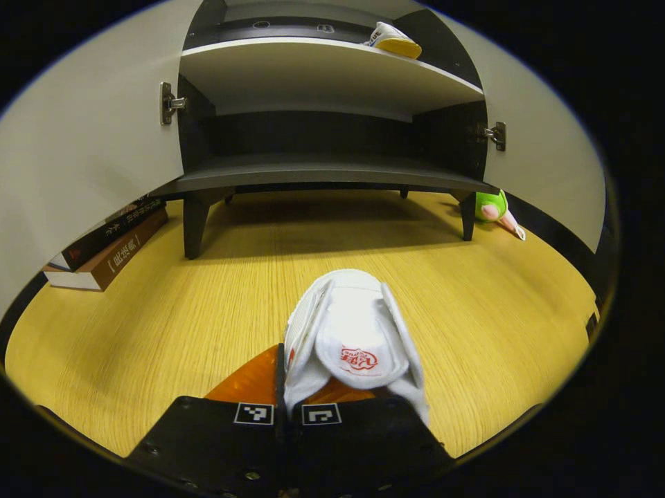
Weighing the spot at pixel (266, 378) against the spot at pixel (273, 326) for camera distance, the nearer is the spot at pixel (266, 378).
Weighing the spot at pixel (385, 265) against the spot at pixel (154, 301) for camera distance, the nearer is the spot at pixel (154, 301).
Weighing the spot at pixel (364, 169) against the spot at pixel (350, 117) for camera distance, the nearer is the spot at pixel (364, 169).
The distance between the lens and the spot at pixel (177, 103) is 14.1 cm.
Taking depth into account, the spot at pixel (385, 265) and the spot at pixel (177, 103) are 33.4 cm apart.
The distance separating the spot at pixel (266, 378) and the spot at pixel (350, 117) is roughly 51.7 cm.
